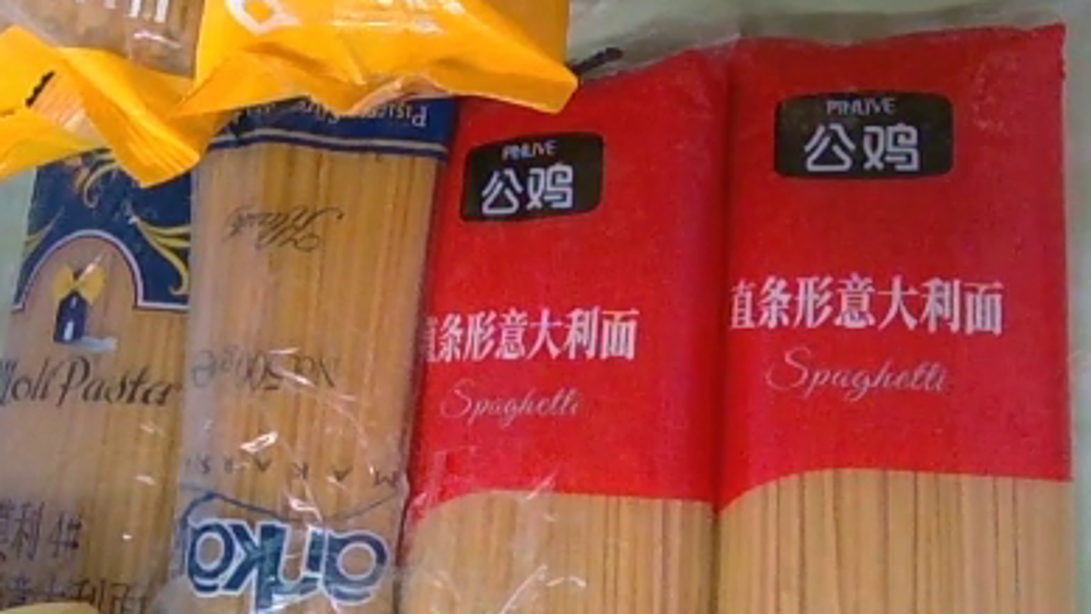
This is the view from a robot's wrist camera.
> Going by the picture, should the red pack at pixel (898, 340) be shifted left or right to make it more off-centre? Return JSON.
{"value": "right"}
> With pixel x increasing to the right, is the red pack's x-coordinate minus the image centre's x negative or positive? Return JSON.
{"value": "positive"}
